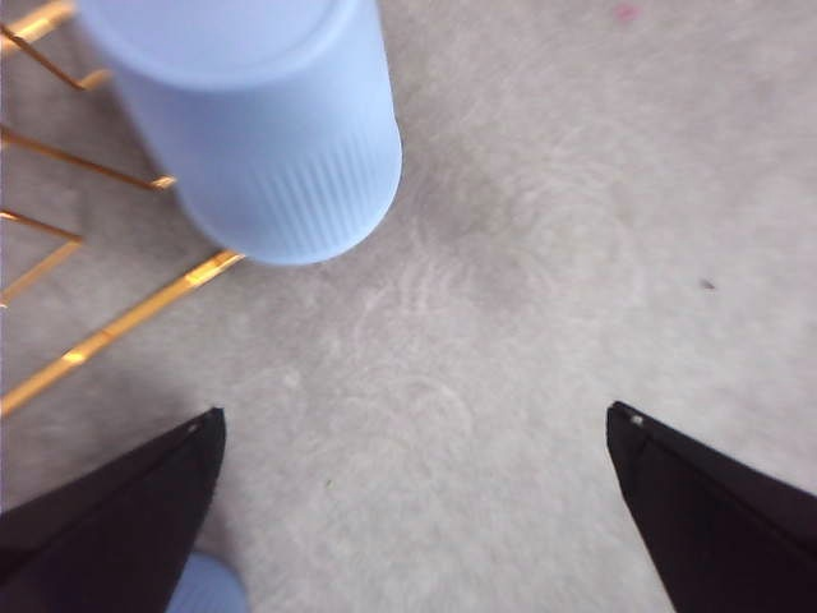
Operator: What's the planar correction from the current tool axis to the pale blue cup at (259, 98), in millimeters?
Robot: 31 millimeters to the left / 70 millimeters up
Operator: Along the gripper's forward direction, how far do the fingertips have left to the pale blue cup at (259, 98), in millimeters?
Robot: 7 millimeters
